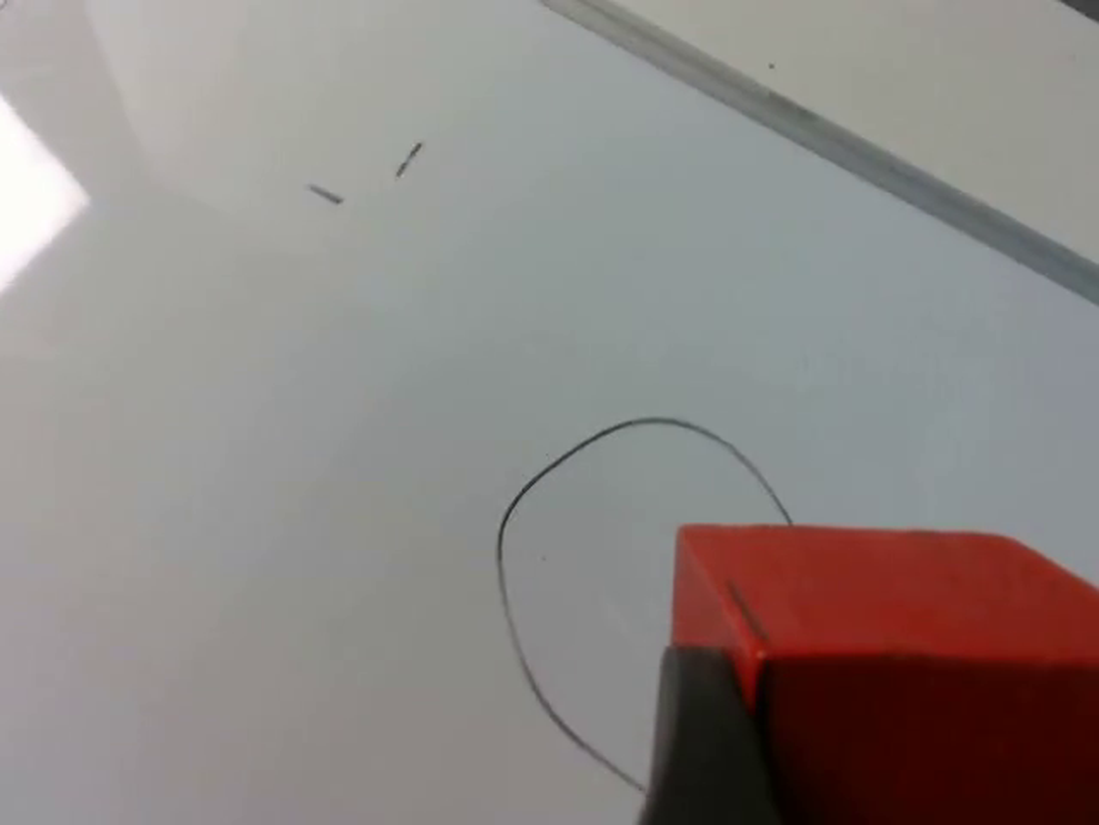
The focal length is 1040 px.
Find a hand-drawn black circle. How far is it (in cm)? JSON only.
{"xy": [576, 569], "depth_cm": 34.8}
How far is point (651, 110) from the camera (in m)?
0.421
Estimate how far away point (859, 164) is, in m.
0.425
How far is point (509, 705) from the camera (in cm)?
33.1
